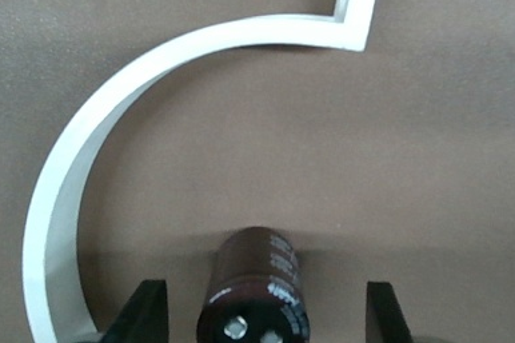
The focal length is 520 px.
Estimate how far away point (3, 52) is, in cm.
16.5
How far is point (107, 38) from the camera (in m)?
0.17
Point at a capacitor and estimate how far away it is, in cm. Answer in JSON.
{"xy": [254, 330], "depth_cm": 13.8}
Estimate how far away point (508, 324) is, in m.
0.19
